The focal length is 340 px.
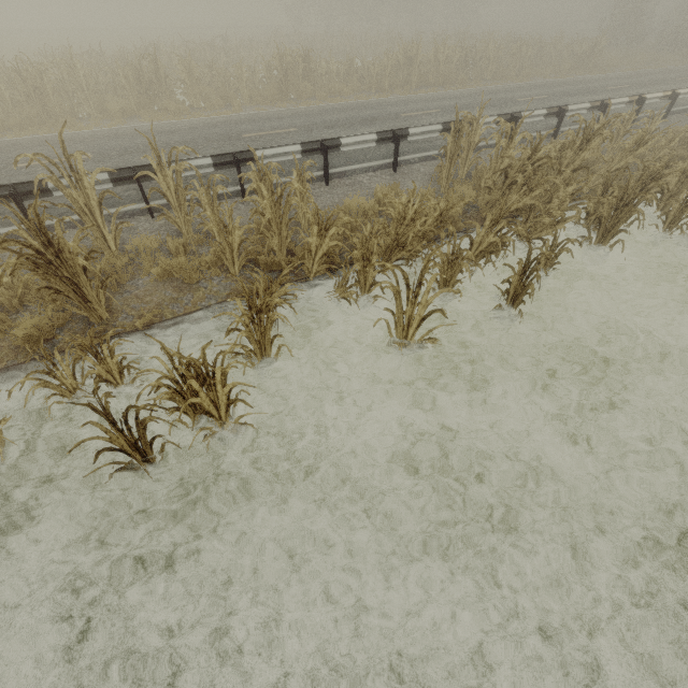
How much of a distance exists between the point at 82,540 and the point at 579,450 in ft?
18.9

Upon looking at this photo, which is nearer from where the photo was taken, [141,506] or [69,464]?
[141,506]

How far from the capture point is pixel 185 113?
1373 centimetres

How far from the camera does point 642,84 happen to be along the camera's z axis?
56.1ft

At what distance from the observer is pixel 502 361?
5430 millimetres

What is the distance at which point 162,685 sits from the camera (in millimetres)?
2791

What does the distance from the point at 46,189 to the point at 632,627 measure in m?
10.2

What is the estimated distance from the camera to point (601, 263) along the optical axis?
7.45 meters

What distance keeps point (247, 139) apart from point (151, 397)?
29.0 feet

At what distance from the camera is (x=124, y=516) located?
12.1ft

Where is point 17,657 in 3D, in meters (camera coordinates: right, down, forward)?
(-2.74, 2.63, 2.89)

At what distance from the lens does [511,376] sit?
521cm

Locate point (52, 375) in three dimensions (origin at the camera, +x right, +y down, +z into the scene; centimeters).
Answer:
(-323, 35, 381)

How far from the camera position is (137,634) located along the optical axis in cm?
301

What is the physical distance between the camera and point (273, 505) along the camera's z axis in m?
3.81

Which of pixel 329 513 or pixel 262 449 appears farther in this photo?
pixel 262 449

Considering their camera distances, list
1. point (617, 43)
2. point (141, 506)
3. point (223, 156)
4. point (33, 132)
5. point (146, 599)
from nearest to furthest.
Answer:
1. point (146, 599)
2. point (141, 506)
3. point (223, 156)
4. point (33, 132)
5. point (617, 43)

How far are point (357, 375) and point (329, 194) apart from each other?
16.4ft

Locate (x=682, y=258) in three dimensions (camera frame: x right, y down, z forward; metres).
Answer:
(7.47, -1.89, 7.61)

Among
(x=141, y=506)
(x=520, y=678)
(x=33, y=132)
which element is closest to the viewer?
(x=520, y=678)

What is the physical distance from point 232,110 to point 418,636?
1698 cm

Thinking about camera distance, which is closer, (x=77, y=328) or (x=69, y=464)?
(x=69, y=464)
